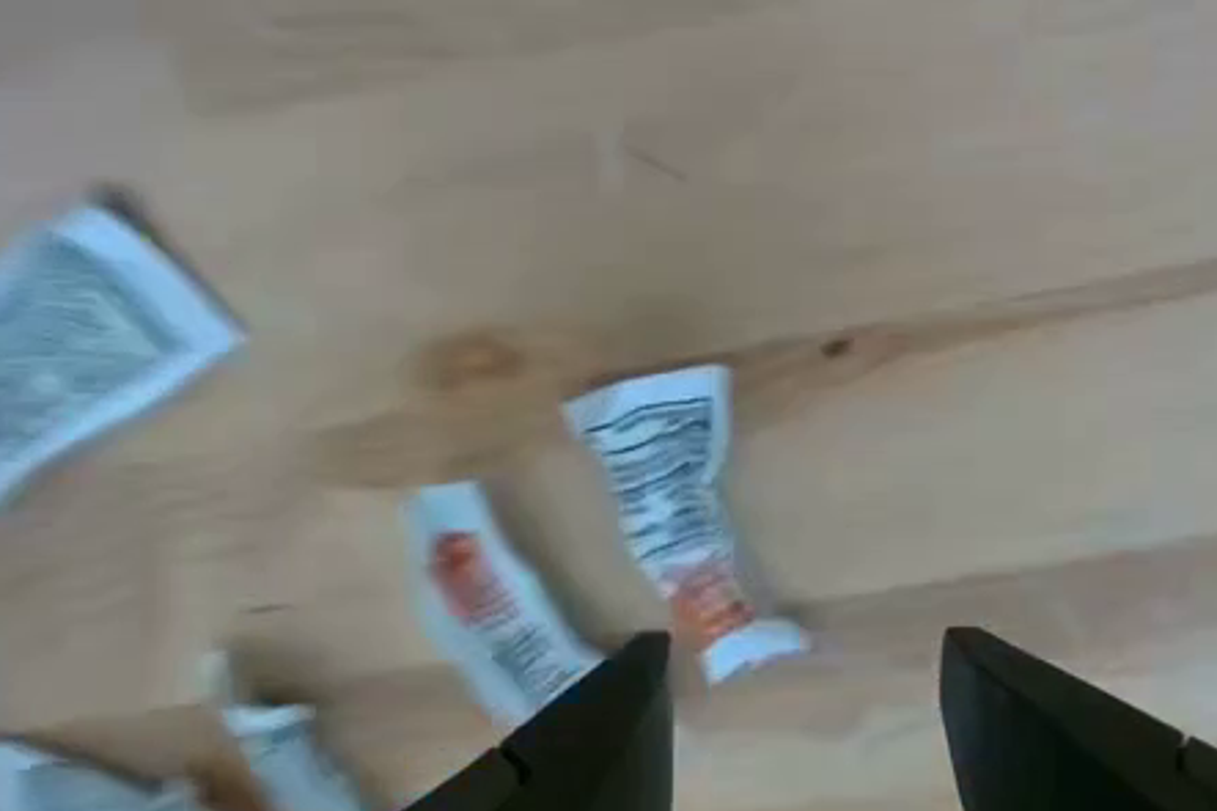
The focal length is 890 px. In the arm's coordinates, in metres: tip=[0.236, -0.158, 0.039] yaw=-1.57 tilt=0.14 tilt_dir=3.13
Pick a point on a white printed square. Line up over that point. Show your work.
White printed square: pixel (26, 361)
Going straight down, the gripper lands at: (781, 501)
Gap right in the image: about -0.114 m
Gap up in the image: about 0.026 m
Image right, in the arm's axes = (cos(yaw), sin(yaw)) = (cos(-1.57), sin(-1.57)) = (0.001, -1.000)
Image up, in the arm's axes = (-sin(yaw), cos(yaw)) = (1.000, 0.001)
Move = gap right * image right + gap up * image up = -0.114 * (0.001, -1.000) + 0.026 * (1.000, 0.001) = (0.026, 0.114) m
New position = tip + move = (0.236, -0.158) + (0.026, 0.114) = (0.262, -0.044) m
Distance to move = sqrt(0.026^2 + 0.114^2) = 0.117 m
Lined up already (within 0.02 m)? 0.117 >= 0.02, so no
